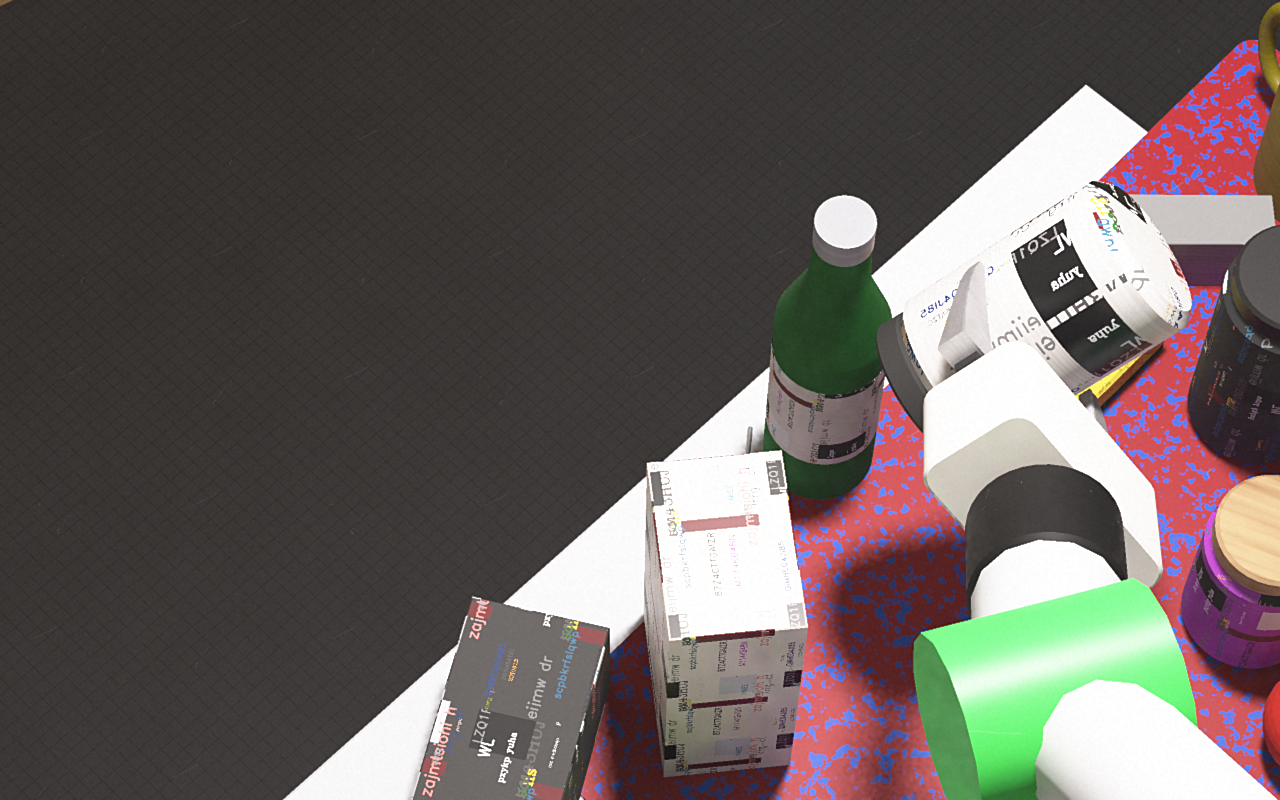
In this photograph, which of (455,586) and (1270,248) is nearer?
(1270,248)

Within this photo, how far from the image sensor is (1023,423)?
1346 mm

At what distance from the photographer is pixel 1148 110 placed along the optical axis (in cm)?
296.2

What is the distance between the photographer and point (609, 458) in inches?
109.41

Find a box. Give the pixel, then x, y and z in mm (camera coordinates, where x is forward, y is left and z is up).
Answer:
[723,612], at (1512, -39, -100)

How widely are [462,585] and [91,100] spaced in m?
0.608

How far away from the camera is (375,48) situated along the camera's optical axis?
2988mm

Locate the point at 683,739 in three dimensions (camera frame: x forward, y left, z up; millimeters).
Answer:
(1610, -22, -170)

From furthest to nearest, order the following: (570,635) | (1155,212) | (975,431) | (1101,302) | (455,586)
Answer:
(455,586) > (1155,212) > (570,635) > (1101,302) > (975,431)

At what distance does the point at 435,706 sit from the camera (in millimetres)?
1671

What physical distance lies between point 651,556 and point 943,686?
1.174ft

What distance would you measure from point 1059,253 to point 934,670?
28.9cm

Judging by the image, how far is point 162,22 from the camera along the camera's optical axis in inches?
118.11

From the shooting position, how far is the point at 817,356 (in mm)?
1605

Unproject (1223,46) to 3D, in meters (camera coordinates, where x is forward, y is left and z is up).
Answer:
(2.998, -0.544, 0.330)

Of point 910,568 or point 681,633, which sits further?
point 910,568

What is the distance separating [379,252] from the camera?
9.446 feet

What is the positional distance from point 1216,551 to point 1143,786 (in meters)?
0.451
